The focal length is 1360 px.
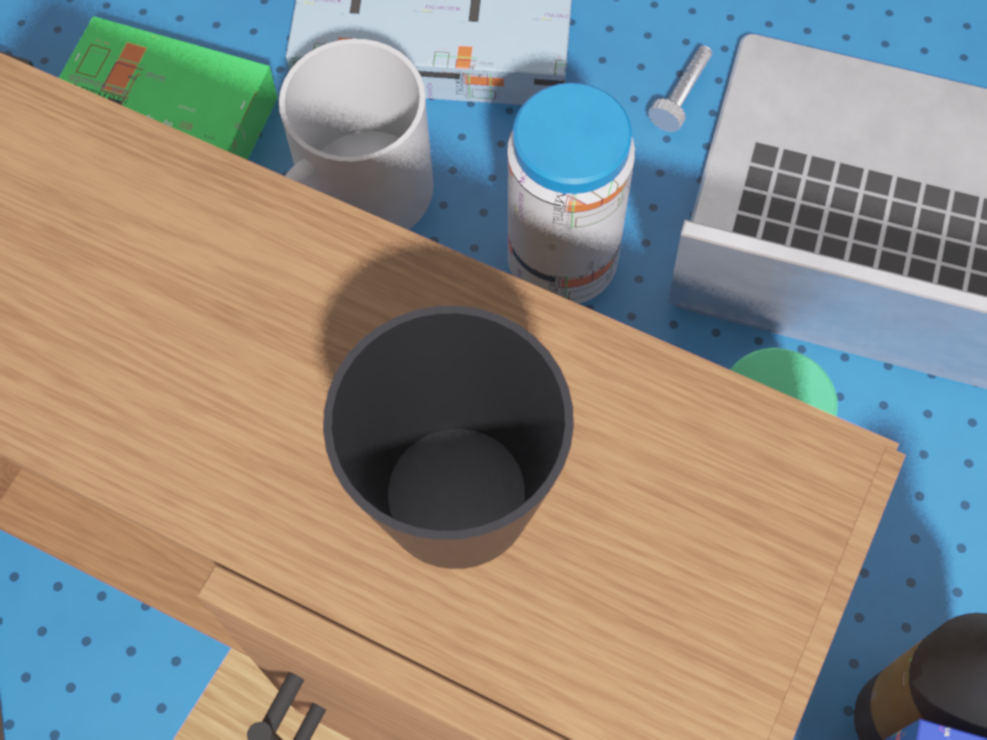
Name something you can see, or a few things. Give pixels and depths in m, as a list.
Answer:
- bolt (670, 108): 0.905 m
- jar (568, 190): 0.743 m

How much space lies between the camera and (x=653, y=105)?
0.92 m

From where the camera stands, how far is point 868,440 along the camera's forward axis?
547 millimetres

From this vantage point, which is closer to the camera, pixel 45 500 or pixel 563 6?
pixel 45 500

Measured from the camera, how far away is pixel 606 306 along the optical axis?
874 mm

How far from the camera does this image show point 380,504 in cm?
51.2

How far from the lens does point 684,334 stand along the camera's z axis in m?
0.86

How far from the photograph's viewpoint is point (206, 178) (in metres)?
0.60

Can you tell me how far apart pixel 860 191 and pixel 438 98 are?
290 millimetres

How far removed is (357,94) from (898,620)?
46.8cm

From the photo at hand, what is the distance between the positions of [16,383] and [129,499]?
7.2 cm

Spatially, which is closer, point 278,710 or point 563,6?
point 278,710

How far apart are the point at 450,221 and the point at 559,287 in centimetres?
10.0

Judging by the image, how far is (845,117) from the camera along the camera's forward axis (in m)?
0.92

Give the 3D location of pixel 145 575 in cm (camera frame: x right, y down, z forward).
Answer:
(-20.4, 12.1, 79.8)

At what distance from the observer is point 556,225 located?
0.78m

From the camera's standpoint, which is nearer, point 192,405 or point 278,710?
point 192,405

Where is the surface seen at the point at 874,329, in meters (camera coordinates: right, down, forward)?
(0.214, -0.023, 0.766)
